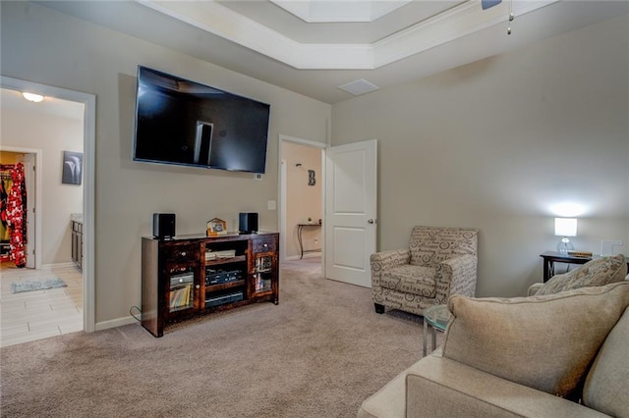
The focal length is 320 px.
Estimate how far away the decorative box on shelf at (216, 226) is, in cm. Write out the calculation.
Endpoints: (206, 227), (226, 227)
True size ≈ 21.6 cm
Size in the image = 226 − 206 = 20 px
Distance = focal length × true size ÷ size in the image = 320 × 21.6 ÷ 20 = 345.6 cm
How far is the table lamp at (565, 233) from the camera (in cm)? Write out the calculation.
Endpoints: (565, 217), (565, 253)
True size ≈ 32.3 cm
Size in the image = 253 − 217 = 36 px
Distance = focal length × true size ÷ size in the image = 320 × 32.3 ÷ 36 = 287.1 cm
